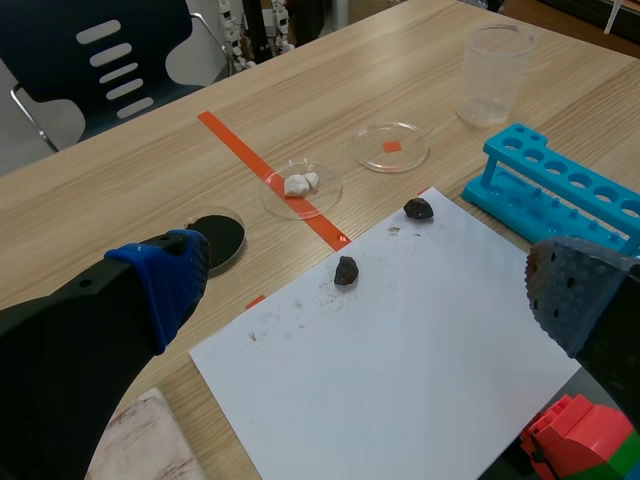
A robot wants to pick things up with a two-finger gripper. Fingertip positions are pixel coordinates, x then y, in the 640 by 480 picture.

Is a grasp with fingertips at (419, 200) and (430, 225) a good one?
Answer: Yes

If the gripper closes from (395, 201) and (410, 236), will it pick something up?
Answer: No

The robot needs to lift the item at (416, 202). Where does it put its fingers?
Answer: [[413, 196], [429, 231]]

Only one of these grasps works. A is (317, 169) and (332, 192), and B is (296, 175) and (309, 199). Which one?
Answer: B

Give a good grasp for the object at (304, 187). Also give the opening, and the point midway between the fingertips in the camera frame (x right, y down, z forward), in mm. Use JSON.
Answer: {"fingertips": [[272, 192], [331, 180]], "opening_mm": 68, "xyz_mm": [-25, -69, 448]}

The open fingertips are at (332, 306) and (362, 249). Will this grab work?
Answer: Yes

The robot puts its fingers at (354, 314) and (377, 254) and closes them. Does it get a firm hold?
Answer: No

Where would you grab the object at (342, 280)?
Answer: [[327, 270], [368, 280]]

